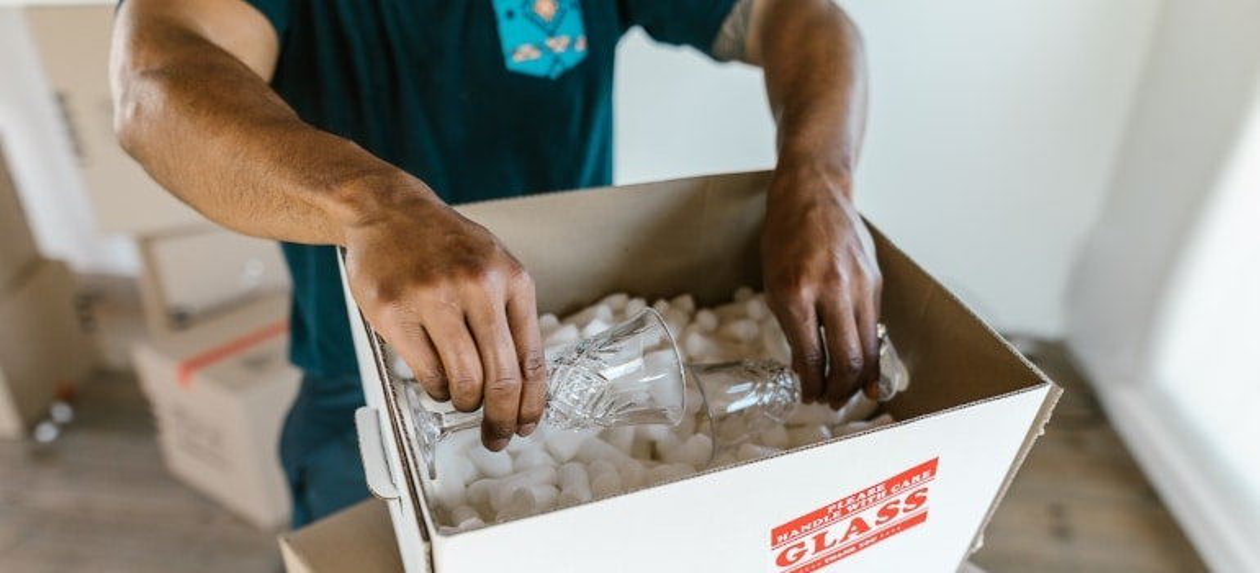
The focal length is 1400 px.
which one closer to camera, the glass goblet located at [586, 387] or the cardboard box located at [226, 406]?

glass goblet

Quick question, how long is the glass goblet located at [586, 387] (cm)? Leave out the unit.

17.1

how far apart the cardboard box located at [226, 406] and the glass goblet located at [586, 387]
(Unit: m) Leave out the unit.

1.054

